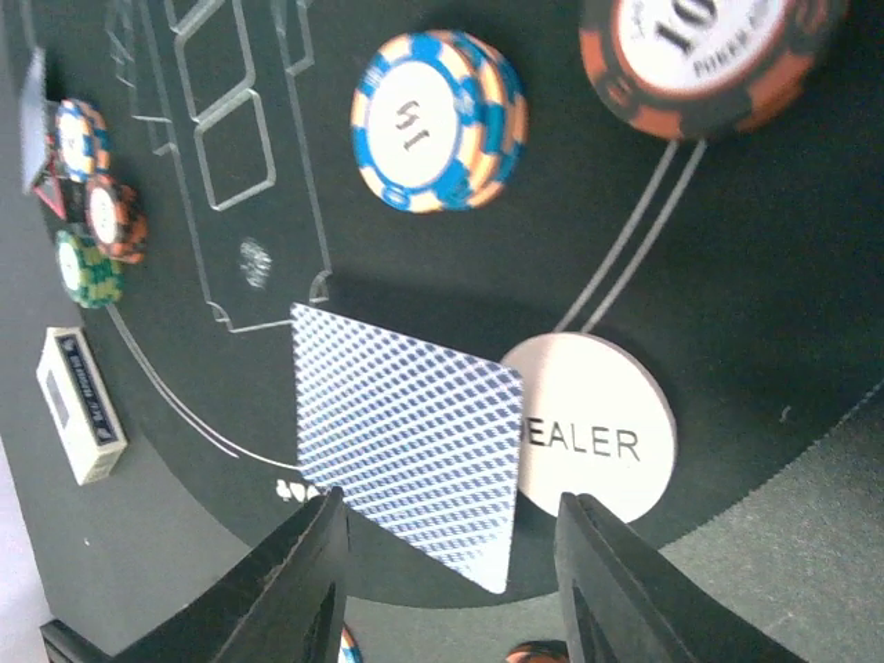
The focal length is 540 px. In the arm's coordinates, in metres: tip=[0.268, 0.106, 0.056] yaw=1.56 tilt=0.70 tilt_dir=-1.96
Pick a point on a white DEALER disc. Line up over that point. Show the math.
White DEALER disc: at (597, 415)
Where the gripper would land: (566, 441)
Offset right in the image ≈ 0.007 m
Offset up in the image ≈ 0.009 m
Image right, in the arm's axes = (cos(yaw), sin(yaw)) = (cos(1.56), sin(1.56)) = (0.011, 1.000)
Image up, in the arm's axes = (-sin(yaw), cos(yaw)) = (-1.000, 0.011)
Move = offset right × image right + offset up × image up = 0.007 × (0.011, 1.000) + 0.009 × (-1.000, 0.011) = (-0.009, 0.007) m
Target = tip + move = (0.268, 0.106) + (-0.009, 0.007) = (0.259, 0.113) m
Length of the move = √((-0.009)² + 0.007²) = 0.011 m
Already lined up (within 0.02 m)? 0.011 < 0.02, so yes
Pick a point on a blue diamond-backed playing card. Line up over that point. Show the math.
Blue diamond-backed playing card: at (409, 421)
Where the gripper would land: (566, 441)
Offset right in the image ≈ -0.040 m
Offset up in the image ≈ 0.000 m
Image right, in the arm's axes = (cos(yaw), sin(yaw)) = (cos(1.56), sin(1.56)) = (0.011, 1.000)
Image up, in the arm's axes = (-sin(yaw), cos(yaw)) = (-1.000, 0.011)
Move = offset right × image right + offset up × image up = -0.040 × (0.011, 1.000) + 0.000 × (-1.000, 0.011) = (0.000, -0.040) m
Target = tip + move = (0.268, 0.106) + (0.000, -0.040) = (0.268, 0.066) m
Length of the move = √(0.000² + (-0.040)²) = 0.040 m
Already lined up (within 0.02 m)? 0.040 ≥ 0.02, so no
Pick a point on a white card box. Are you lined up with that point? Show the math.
White card box: at (90, 431)
Where the gripper would land: (566, 441)
Offset right in the image ≈ -0.316 m
Offset up in the image ≈ -0.074 m
Image right, in the arm's axes = (cos(yaw), sin(yaw)) = (cos(1.56), sin(1.56)) = (0.011, 1.000)
Image up, in the arm's axes = (-sin(yaw), cos(yaw)) = (-1.000, 0.011)
Move = offset right × image right + offset up × image up = -0.316 × (0.011, 1.000) + (-0.074) × (-1.000, 0.011) = (0.071, -0.317) m
Target = tip + move = (0.268, 0.106) + (0.071, -0.317) = (0.339, -0.211) m
Length of the move = √(0.071² + (-0.317)²) = 0.325 m
Lined up (within 0.02 m)? 0.325 ≥ 0.02, so no
